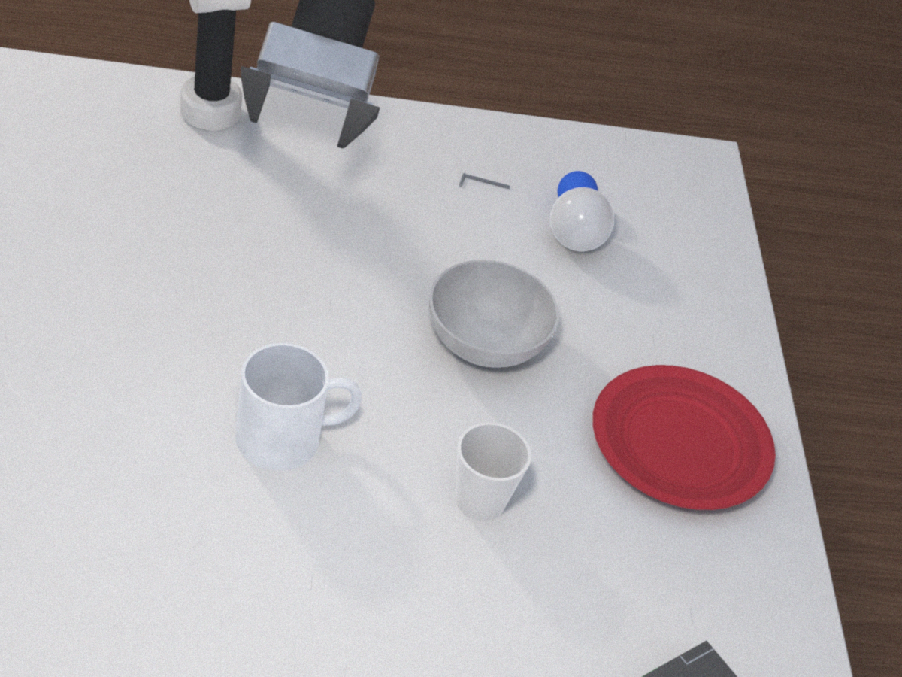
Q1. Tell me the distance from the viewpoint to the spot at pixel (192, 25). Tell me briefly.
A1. The spot at pixel (192, 25) sits about 9.9 feet away.

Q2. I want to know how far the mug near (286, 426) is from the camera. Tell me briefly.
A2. Roughly 4.6 feet.

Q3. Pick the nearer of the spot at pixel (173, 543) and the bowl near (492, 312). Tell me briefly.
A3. I'd say the spot at pixel (173, 543).

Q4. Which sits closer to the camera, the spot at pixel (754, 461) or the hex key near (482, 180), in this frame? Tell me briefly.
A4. Should be the spot at pixel (754, 461).

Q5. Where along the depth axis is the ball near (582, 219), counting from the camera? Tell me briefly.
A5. Looks like 5.6 feet.

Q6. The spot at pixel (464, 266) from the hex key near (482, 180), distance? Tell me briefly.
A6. About 0.7 feet, straight-line.

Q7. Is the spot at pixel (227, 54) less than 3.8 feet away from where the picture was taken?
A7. no

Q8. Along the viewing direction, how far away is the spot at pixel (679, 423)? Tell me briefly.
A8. Depth: 5.2 feet.

